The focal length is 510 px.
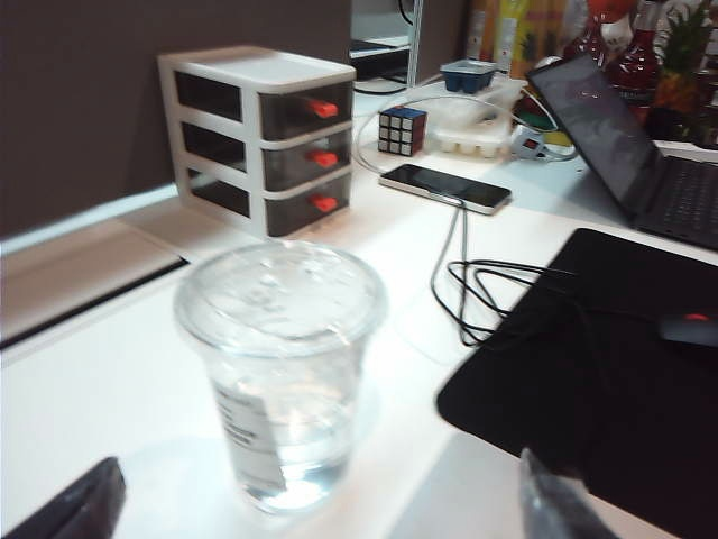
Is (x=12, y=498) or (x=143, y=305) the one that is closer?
(x=12, y=498)

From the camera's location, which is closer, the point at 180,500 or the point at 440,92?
the point at 180,500

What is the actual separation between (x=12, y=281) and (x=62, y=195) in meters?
0.10

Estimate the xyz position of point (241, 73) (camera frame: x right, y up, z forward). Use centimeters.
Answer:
(-11.6, 18.0, 46.8)

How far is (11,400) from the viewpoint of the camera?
324 mm

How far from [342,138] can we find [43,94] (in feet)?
0.89

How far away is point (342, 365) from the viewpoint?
0.22 meters

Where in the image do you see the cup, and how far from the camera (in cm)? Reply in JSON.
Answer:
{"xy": [279, 372], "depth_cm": 20.4}

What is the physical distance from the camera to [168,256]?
0.48 metres

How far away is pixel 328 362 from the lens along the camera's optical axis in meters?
0.21

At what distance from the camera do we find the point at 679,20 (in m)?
0.89

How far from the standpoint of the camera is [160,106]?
0.53 meters

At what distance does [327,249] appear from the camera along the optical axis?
0.26 m

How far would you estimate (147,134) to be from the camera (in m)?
0.53

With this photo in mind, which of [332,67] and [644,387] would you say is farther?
[332,67]

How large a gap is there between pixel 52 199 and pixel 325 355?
40.1cm

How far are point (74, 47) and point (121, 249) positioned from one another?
0.592 feet

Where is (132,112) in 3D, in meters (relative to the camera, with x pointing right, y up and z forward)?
(-0.235, 0.157, 0.511)
